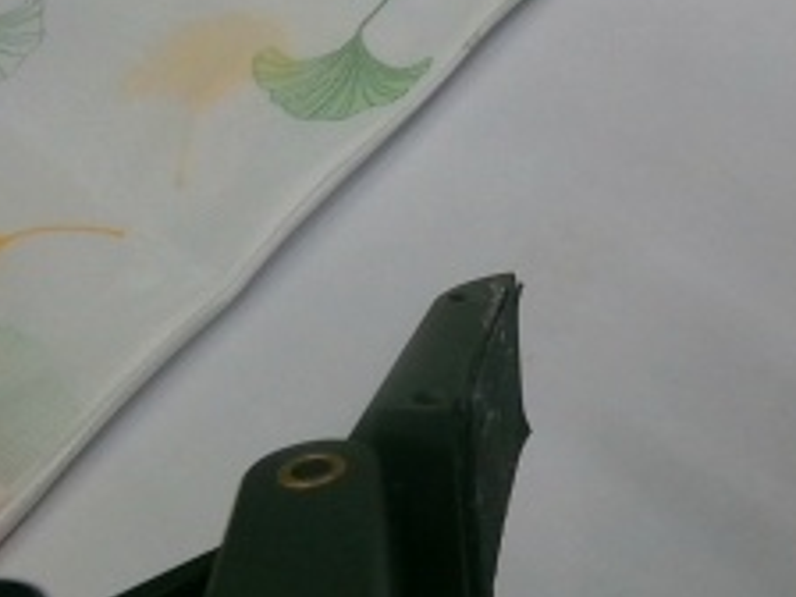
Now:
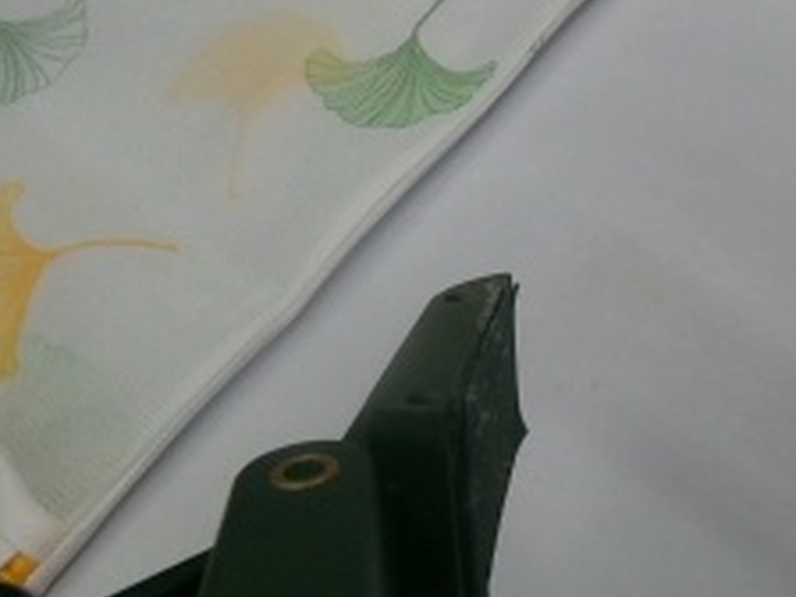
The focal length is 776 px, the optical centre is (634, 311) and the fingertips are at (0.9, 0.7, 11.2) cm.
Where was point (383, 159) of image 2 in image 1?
[323, 149]
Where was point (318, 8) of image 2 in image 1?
[266, 8]
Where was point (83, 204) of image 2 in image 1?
[35, 192]
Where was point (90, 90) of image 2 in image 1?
[45, 85]
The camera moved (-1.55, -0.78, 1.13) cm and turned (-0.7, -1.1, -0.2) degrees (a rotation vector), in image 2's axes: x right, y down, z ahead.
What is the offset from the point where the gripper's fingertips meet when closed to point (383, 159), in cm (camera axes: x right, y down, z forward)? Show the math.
In image 1: (323, 149)
Lens distortion: small
Corrected for the turn = (323, 149) rotated by (0.7, 1.1, 0.2) degrees = (340, 139)
Disparity in x = 340 − 383 = -43 px
Pixels from centre = 340 − 634 = -294 px
Depth = (focal length × move right − pixels from centre × move ahead) ÷ disparity = (776 × (-1.55) − (-294) × 1.13) ÷ (-43) = (-1202.8 − (-332.22)) ÷ (-43) = -870.58 ÷ (-43) = 20.2 cm
Right of the camera = (x − centre x) × depth ÷ focal length = (383 − 634) × 20.2 ÷ 776 = -6.5 cm
Down from the camera = (y − centre y) × depth ÷ focal length = (159 − 311) × 20.2 ÷ 776 = -4.0 cm
From the fingertips = (right, down, depth) − fingertips = (-6.5, -4.0, 20.2) − (0.9, 0.7, 11.2) = (-7.4, -4.7, 9.0) cm
Between the fingers? no
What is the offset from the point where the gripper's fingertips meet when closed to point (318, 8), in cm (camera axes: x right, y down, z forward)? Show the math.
In image 1: (266, 8)
Lens distortion: small
Corrected for the turn = (266, 8) rotated by (0.7, 1.1, 0.2) degrees = (283, -1)
Disparity in x = 283 − 318 = -35 px
Pixels from centre = 283 − 634 = -351 px
Depth = (focal length × move right − pixels from centre × move ahead) ÷ disparity = (776 × (-1.55) − (-351) × 1.13) ÷ (-35) = (-1202.8 − (-396.63)) ÷ (-35) = -806.17 ÷ (-35) = 23.0 cm
Right of the camera = (x − centre x) × depth ÷ focal length = (318 − 634) × 23.0 ÷ 776 = -9.4 cm
Down from the camera = (y − centre y) × depth ÷ focal length = (8 − 311) × 23.0 ÷ 776 = -9.0 cm
From the fingertips = (right, down, depth) − fingertips = (-9.4, -9.0, 23.0) − (0.9, 0.7, 11.2) = (-10.3, -9.7, 11.8) cm
Between the fingers? no
